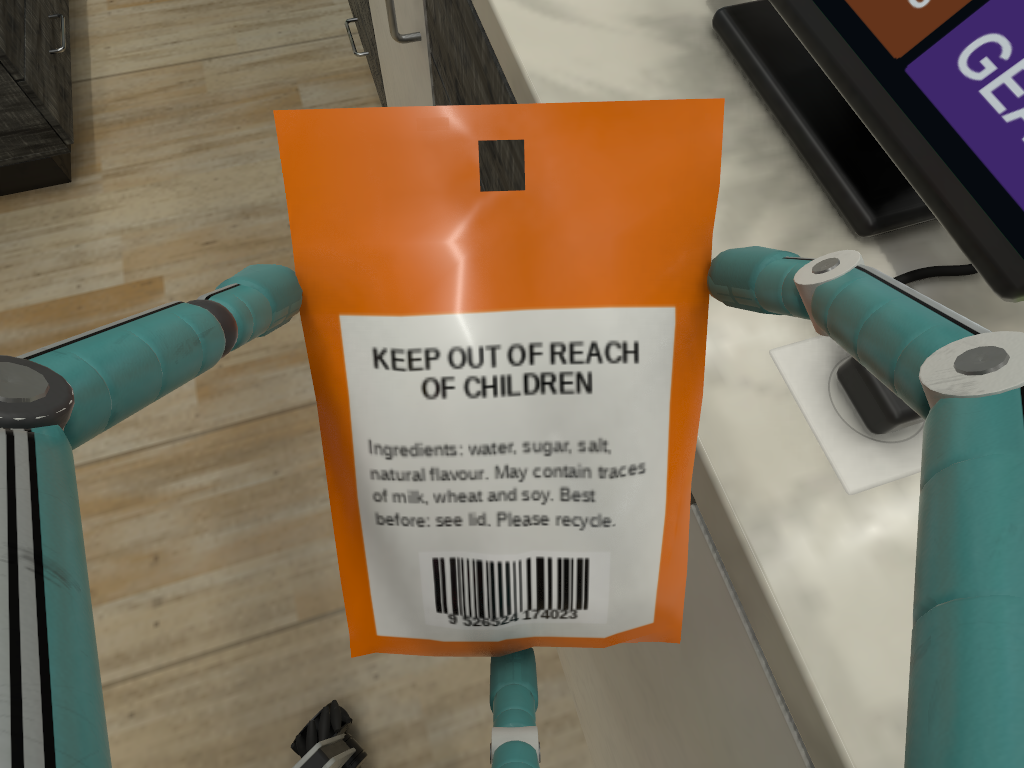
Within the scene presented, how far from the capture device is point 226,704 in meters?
1.16

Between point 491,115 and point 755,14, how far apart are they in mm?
372

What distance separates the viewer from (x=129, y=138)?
5.706ft

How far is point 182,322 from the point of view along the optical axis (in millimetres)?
113

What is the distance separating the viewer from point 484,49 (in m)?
0.50

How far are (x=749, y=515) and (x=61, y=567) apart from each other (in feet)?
0.93

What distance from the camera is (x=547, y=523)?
0.579ft

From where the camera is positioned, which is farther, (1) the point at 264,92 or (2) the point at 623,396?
(1) the point at 264,92

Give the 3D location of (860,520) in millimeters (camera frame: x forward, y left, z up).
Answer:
(294, -164, -64)

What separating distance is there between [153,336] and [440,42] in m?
0.67

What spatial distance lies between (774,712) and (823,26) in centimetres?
35.5

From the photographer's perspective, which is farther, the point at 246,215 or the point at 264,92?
the point at 264,92

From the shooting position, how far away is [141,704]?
3.781 ft

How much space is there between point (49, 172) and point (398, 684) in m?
1.55

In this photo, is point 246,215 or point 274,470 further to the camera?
point 246,215

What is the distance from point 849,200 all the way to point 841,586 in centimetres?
21.8

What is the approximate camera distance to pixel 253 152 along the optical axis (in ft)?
5.68

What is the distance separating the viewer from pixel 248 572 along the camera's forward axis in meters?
1.26

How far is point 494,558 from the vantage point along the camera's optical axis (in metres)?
0.18

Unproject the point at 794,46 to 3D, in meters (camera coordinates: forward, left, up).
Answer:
(0.412, -0.186, 0.223)

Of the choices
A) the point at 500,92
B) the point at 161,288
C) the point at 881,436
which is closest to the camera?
the point at 881,436

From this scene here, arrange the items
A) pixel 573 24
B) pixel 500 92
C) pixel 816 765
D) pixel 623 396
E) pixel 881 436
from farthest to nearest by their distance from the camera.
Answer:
pixel 500 92
pixel 573 24
pixel 881 436
pixel 816 765
pixel 623 396

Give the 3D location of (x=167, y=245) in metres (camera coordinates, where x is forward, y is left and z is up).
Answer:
(1.590, 0.878, 0.353)
